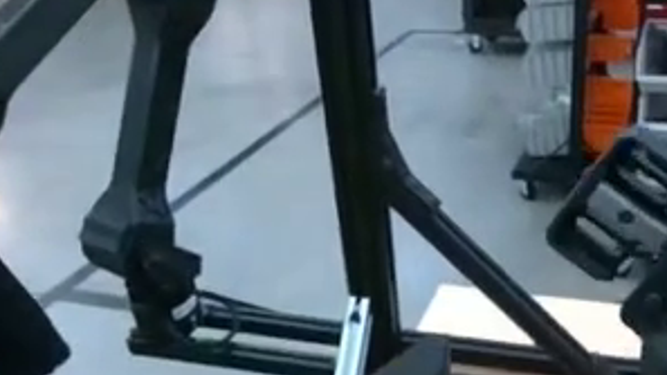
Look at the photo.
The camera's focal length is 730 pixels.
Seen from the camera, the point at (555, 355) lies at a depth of 59.6 cm.
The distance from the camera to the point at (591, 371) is 59.0 cm.
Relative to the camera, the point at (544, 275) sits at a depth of 223.7 cm.
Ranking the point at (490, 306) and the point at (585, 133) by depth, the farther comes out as the point at (585, 133).
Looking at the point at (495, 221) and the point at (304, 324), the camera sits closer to the point at (304, 324).
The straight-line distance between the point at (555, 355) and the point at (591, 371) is 3.4 cm.
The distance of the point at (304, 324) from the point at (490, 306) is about 20.1 cm.
